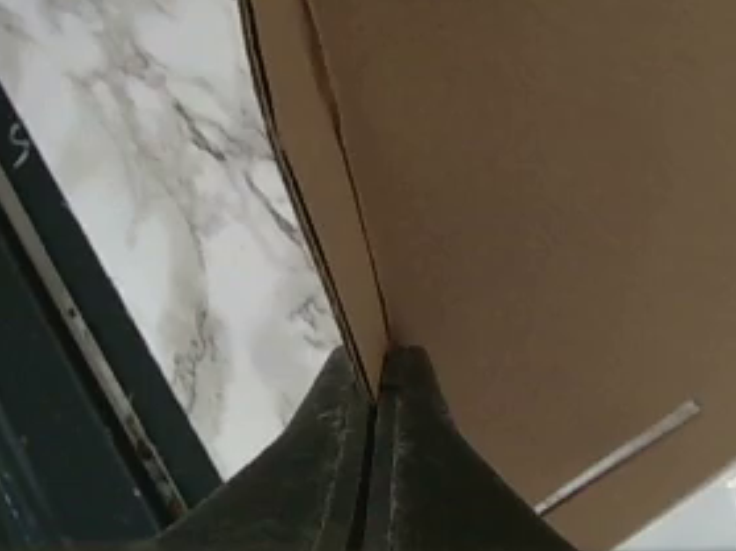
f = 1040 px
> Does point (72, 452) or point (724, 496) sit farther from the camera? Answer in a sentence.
Point (72, 452) is farther.
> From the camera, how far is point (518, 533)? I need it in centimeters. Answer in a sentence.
I'd estimate 8.1 cm.
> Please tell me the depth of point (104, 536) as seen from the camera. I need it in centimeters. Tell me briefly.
Looks like 41.5 cm.
